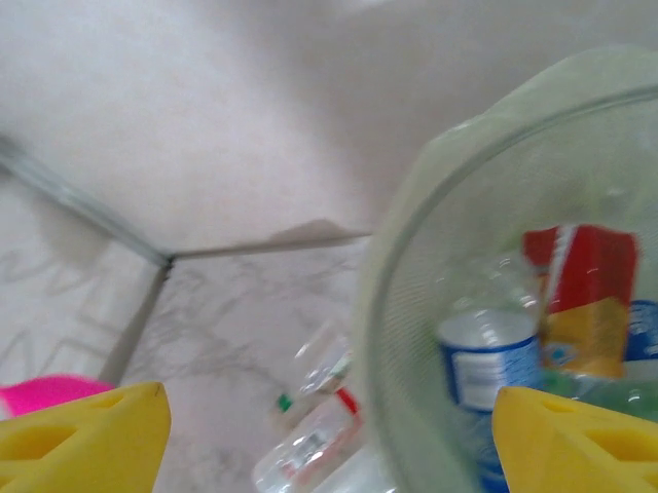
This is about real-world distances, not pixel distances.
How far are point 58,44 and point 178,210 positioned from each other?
32.4 cm

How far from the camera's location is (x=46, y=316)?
0.724 meters

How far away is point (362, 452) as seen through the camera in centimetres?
46.2

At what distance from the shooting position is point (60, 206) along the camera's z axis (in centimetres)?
75.3

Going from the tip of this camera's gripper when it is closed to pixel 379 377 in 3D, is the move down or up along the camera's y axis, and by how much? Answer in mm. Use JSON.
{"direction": "down", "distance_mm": 28}

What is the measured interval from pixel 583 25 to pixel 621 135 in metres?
0.148

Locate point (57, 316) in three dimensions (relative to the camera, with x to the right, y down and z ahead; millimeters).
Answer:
(-501, 124, 739)

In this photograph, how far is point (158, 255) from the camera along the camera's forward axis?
909 mm

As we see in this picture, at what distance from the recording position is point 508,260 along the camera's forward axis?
0.777 feet

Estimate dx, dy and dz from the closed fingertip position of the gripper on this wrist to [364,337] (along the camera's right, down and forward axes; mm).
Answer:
(18, 11, 123)

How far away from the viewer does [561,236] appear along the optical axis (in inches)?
9.81

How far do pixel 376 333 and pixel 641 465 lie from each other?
154mm

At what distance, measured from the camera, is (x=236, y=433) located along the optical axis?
0.568 m

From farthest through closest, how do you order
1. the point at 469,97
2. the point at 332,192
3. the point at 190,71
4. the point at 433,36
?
the point at 332,192, the point at 190,71, the point at 469,97, the point at 433,36

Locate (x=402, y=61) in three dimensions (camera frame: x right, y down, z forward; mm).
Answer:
(69, -177, 376)

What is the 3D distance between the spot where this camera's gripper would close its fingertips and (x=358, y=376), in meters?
0.125

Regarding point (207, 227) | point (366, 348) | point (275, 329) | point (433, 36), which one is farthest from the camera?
point (207, 227)

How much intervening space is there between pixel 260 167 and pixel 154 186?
224 millimetres

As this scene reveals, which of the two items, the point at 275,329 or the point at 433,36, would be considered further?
the point at 275,329

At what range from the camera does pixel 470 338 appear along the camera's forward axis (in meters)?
0.229

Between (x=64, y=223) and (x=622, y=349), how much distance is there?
2.816ft

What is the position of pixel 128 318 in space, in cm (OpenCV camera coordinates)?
(-42.8, 14.7, 85.7)

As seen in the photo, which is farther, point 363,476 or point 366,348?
point 363,476

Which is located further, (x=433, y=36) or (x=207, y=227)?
(x=207, y=227)

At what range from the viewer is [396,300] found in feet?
0.732

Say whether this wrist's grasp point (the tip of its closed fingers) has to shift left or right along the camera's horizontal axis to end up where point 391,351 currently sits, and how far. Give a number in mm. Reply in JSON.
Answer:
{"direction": "right", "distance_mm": 31}

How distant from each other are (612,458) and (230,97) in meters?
0.474
